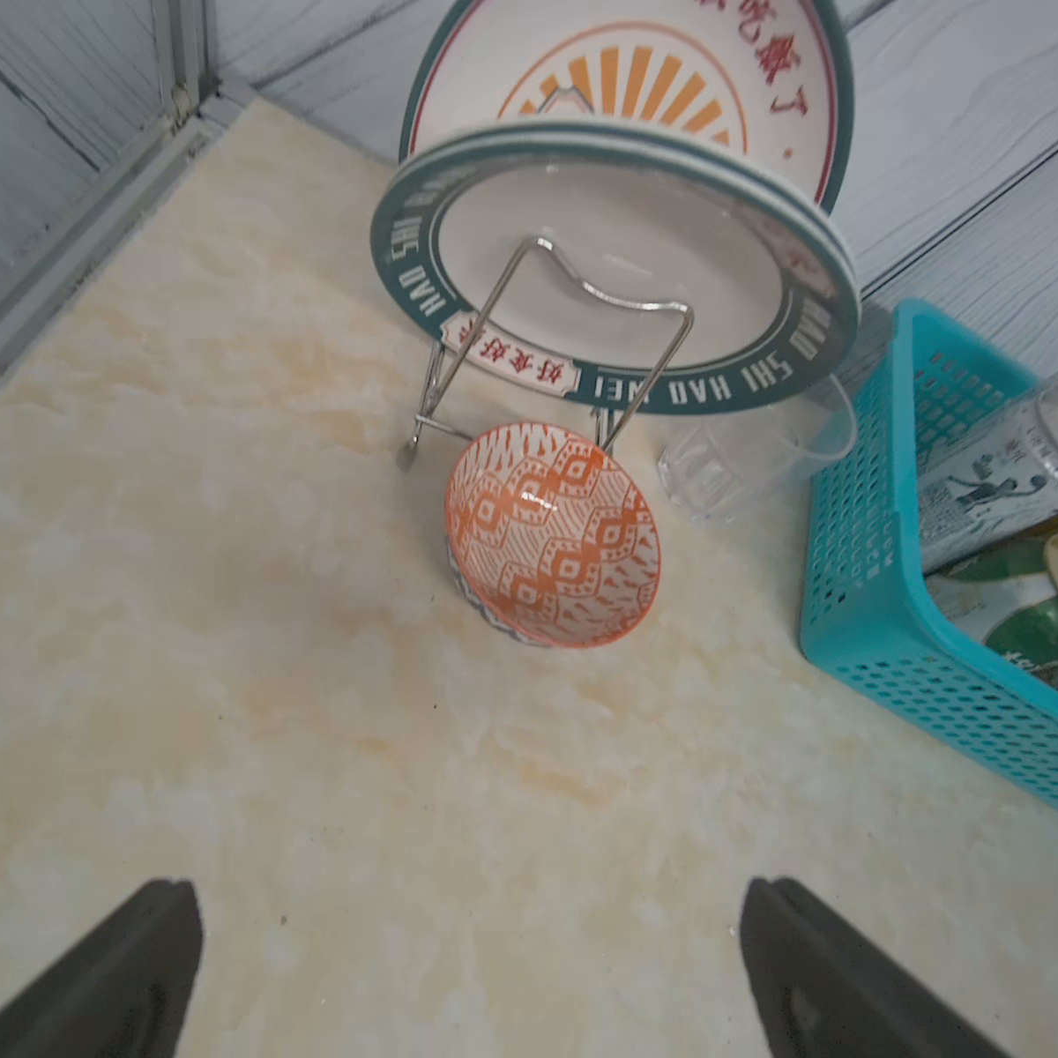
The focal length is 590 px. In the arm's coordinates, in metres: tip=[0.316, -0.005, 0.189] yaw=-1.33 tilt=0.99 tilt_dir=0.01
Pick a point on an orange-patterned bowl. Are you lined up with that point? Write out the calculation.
Orange-patterned bowl: at (553, 536)
Going straight down, the gripper lands at: (311, 894)
Gap right in the picture ≈ 0.115 m
Gap up in the picture ≈ 0.167 m
Picture right, in the arm's axes = (cos(yaw), sin(yaw)) = (cos(-1.33), sin(-1.33)) = (0.238, -0.971)
Picture up, in the arm's axes = (-sin(yaw), cos(yaw)) = (0.971, 0.238)
Move = gap right × picture right + gap up × picture up = 0.115 × (0.238, -0.971) + 0.167 × (0.971, 0.238) = (0.190, -0.072) m
Goal = tip + move = (0.316, -0.005) + (0.190, -0.072) = (0.506, -0.077) m
Length of the move = √(0.190² + (-0.072)²) = 0.203 m
Lined up (within 0.02 m)? 0.203 ≥ 0.02, so no
